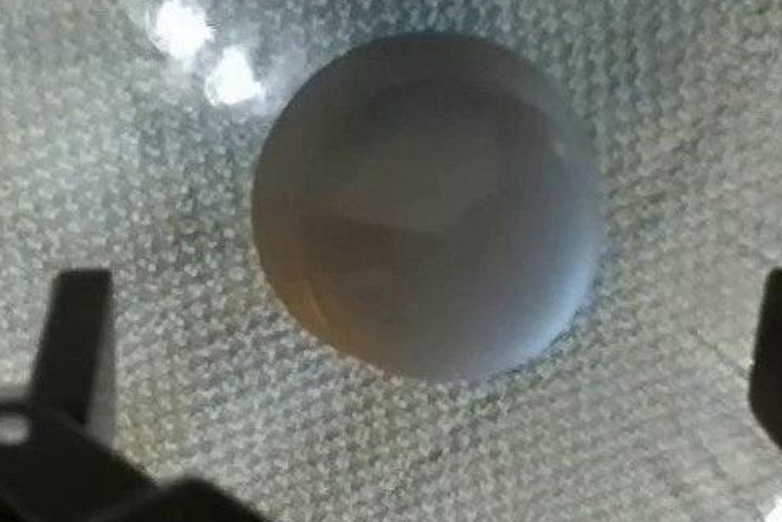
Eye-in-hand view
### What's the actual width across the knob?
5.9 centimeters

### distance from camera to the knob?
19.5 centimeters

